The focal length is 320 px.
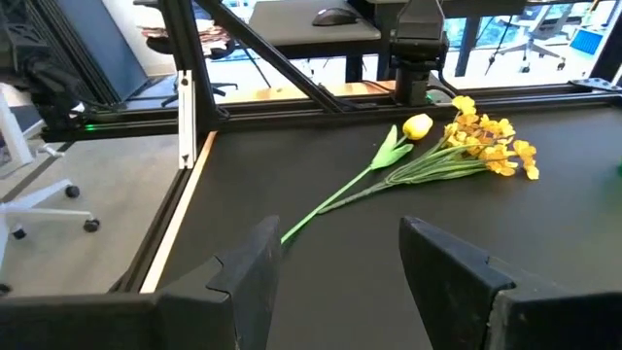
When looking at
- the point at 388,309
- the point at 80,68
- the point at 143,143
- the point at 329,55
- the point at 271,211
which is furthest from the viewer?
the point at 80,68

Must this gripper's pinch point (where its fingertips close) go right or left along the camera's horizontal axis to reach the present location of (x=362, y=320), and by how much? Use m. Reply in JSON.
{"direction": "right", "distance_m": 0.027}

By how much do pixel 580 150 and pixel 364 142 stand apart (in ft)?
1.019

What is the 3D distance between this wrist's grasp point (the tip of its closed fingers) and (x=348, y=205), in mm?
276

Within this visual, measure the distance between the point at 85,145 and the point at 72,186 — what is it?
0.601 meters

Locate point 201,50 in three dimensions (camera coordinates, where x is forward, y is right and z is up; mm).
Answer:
(478, -177, 190)

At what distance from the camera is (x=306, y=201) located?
1.280ft

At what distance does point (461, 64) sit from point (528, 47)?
112.5cm

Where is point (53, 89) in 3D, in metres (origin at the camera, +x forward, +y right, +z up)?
(0.487, -0.410, 0.133)

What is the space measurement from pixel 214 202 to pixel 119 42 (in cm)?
308.9

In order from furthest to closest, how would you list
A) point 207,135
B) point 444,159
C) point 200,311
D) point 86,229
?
point 86,229 → point 207,135 → point 444,159 → point 200,311

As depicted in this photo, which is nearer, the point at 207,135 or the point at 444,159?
the point at 444,159

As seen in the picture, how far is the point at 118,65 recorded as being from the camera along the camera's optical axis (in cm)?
268.1

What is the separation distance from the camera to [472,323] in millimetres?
67

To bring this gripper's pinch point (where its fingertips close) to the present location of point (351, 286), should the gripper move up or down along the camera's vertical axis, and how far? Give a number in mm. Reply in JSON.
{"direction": "down", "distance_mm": 85}

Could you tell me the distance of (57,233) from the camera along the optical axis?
4.898ft

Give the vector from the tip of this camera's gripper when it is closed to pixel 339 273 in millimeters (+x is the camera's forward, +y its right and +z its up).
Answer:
(198, 10, -76)

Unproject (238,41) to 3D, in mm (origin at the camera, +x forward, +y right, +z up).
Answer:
(479, -121, 203)

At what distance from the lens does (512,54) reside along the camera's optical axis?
326.4 cm

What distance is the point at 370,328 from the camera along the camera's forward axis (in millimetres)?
263

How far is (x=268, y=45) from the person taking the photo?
478mm

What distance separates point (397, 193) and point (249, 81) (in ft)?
8.412

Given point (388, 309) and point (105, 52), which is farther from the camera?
point (105, 52)

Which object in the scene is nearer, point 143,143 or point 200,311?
point 200,311

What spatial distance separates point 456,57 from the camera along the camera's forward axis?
101.64 inches

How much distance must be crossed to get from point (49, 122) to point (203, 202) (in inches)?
13.49

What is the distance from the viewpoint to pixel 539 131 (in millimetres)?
501
